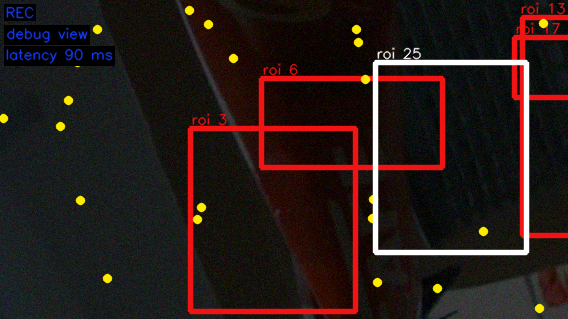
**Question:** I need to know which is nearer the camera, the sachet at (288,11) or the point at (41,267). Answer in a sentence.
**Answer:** It looks like the sachet at (288,11) is nearer.

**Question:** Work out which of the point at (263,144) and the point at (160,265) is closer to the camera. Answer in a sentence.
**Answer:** The point at (263,144) is in front.

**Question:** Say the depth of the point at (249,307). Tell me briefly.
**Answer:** 128.7 centimetres or so.

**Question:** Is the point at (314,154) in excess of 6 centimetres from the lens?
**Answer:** Yep

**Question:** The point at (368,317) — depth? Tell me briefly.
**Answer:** Depth: 8.0 centimetres.

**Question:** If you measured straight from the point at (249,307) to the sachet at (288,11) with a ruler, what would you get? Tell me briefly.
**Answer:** Straight line: 124.3 centimetres.

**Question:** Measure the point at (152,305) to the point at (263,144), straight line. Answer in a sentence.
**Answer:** That's roughly 314.4 centimetres.

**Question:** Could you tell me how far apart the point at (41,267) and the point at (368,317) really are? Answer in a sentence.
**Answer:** My estimate is 311.8 centimetres.

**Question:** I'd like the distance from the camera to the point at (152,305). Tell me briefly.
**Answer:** 310.7 centimetres.

